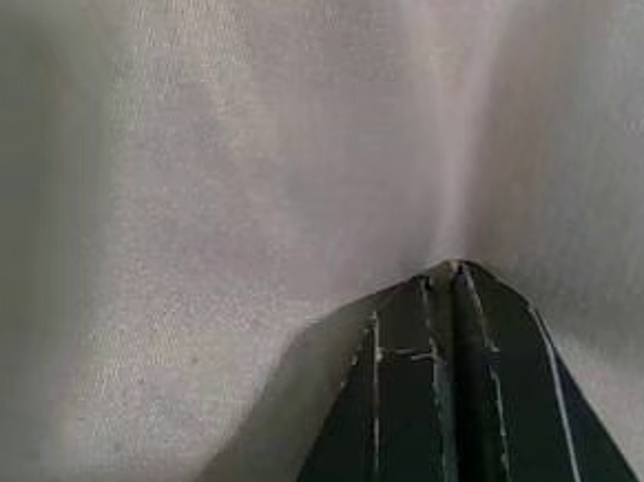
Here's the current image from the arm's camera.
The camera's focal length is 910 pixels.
(1) how far between the surface at <302, 153> and the surface at <547, 467>
Roughly is fine. Say it as you would aloud.
Solution: Thirty-seven millimetres.
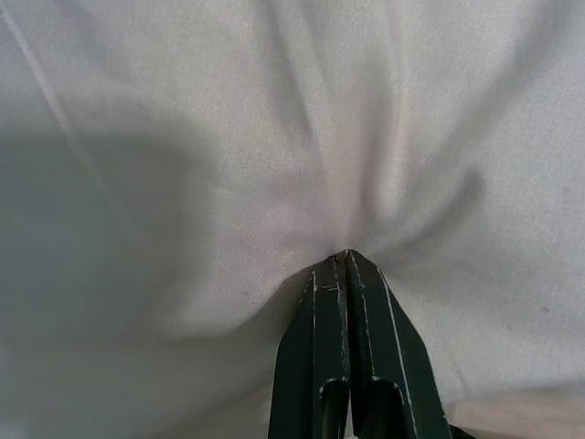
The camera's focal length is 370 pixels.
(2) how far between the surface at <424, 322> and the surface at <484, 284>
Roughly is fine. Say it as you would aloud.
Solution: Twenty millimetres.
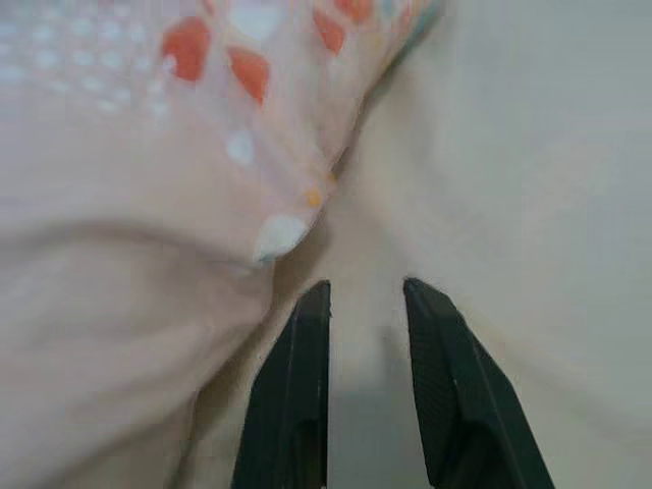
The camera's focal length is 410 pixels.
(3) how far between the surface at <502, 207> and the surface at <35, 220>
Roughly is fine. Say it as you would aloud.
Solution: Two hundred seven millimetres.
